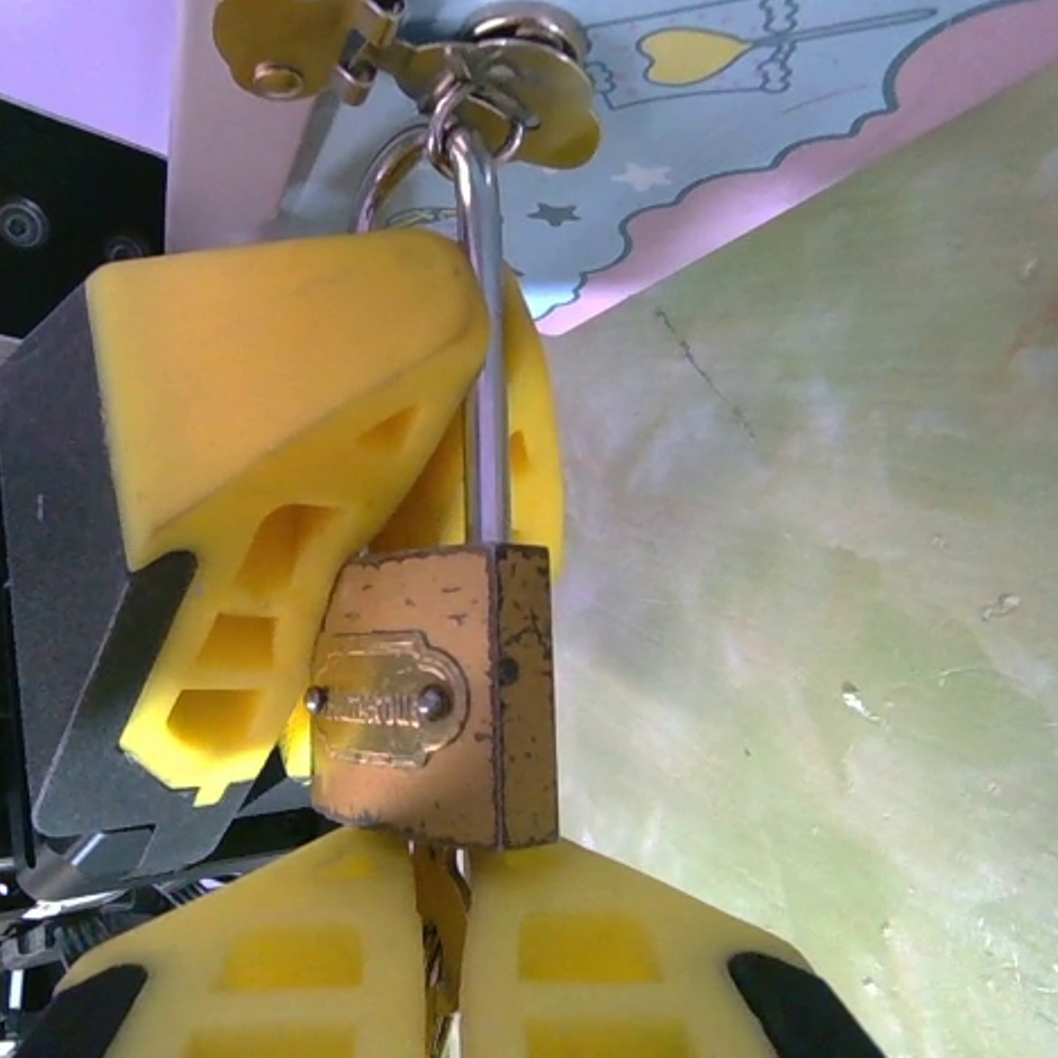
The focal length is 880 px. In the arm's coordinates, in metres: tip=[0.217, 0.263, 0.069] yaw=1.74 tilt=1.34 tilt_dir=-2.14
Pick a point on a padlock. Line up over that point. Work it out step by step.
Padlock: pixel (430, 697)
Where the gripper would land: (891, 835)
Offset right in the image ≈ 0.017 m (measured in the arm's xy plane; from this camera angle, the point appears left of the landing spot)
Offset up in the image ≈ 0.016 m
Image right, in the arm's axes = (cos(yaw), sin(yaw)) = (cos(1.74), sin(1.74)) = (-0.168, 0.986)
Image up, in the arm's axes = (-sin(yaw), cos(yaw)) = (-0.986, -0.168)
Move = offset right × image right + offset up × image up = 0.017 × (-0.168, 0.986) + 0.016 × (-0.986, -0.168) = (-0.019, 0.014) m
Target = tip + move = (0.217, 0.263) + (-0.019, 0.014) = (0.198, 0.277) m
Distance to move = √((-0.019)² + 0.014²) = 0.024 m
Already lined up (within 0.02 m)? 0.024 ≥ 0.02, so no
